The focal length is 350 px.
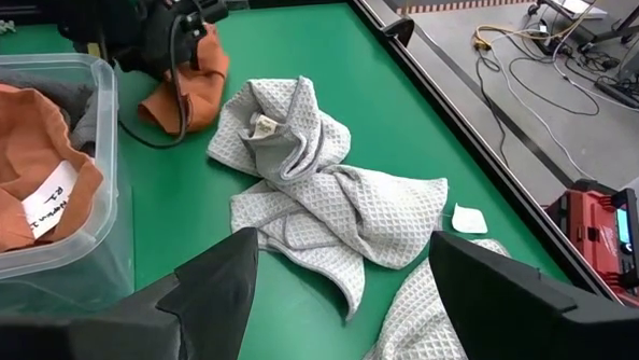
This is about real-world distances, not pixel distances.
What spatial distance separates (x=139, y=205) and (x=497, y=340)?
0.383 m

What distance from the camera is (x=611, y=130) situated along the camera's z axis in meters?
2.117

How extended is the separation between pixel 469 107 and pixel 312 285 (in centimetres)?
195.7

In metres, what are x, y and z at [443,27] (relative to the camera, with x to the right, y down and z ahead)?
(0.906, -1.111, 2.566)

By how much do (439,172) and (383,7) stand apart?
245.6cm

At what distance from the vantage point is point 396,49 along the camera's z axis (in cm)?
63.1

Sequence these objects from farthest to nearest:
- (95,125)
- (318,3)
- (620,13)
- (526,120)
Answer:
(620,13)
(526,120)
(318,3)
(95,125)

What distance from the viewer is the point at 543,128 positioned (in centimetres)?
202.3

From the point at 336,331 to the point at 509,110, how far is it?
2.139 meters

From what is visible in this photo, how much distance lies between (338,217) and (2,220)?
0.268 meters

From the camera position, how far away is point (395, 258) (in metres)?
0.370

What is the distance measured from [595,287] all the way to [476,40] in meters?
2.523

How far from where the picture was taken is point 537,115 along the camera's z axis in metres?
2.093

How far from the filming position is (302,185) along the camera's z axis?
0.380m

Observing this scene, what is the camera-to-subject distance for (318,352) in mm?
319

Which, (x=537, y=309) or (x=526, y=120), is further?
(x=526, y=120)

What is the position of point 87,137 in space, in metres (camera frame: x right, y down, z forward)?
(-0.173, -0.032, 0.257)

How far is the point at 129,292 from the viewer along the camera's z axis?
0.994 feet

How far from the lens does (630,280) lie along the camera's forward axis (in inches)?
36.46

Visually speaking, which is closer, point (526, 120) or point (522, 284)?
point (522, 284)

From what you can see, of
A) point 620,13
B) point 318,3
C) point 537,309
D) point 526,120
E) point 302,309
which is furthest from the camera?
point 620,13

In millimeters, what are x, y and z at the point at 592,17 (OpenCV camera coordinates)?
(2017, -1199, 2609)
